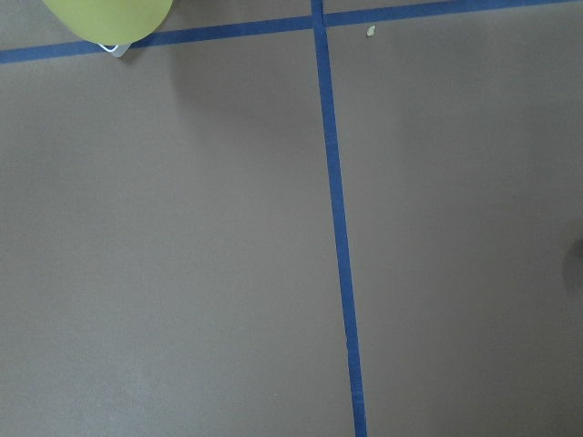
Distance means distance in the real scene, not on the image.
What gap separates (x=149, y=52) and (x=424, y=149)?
0.228 metres

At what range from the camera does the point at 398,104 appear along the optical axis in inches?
13.12

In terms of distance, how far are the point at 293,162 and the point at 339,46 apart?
9.6cm

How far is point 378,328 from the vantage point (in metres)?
0.350

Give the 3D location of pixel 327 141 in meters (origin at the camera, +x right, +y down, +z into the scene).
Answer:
(0.028, -0.063, 0.335)

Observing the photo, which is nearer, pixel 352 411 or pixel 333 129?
pixel 333 129

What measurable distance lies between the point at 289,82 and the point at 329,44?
0.043m

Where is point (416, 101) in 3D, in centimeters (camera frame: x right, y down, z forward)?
(9.8, -9.4, 33.3)

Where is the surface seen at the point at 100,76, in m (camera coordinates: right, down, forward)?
(-0.148, -0.113, 0.328)

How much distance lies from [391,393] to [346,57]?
27.6 centimetres

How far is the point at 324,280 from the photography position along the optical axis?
34.5cm

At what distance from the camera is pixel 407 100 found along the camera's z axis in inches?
13.11

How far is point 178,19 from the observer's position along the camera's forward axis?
0.325m

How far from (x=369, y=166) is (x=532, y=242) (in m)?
0.148

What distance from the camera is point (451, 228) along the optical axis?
13.49 inches

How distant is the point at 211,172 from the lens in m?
0.336

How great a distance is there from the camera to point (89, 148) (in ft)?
1.094

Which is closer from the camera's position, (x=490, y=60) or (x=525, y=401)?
(x=490, y=60)

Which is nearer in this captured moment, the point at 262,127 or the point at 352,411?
the point at 262,127

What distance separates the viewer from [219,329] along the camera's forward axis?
0.348 metres

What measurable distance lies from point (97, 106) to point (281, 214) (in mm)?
167
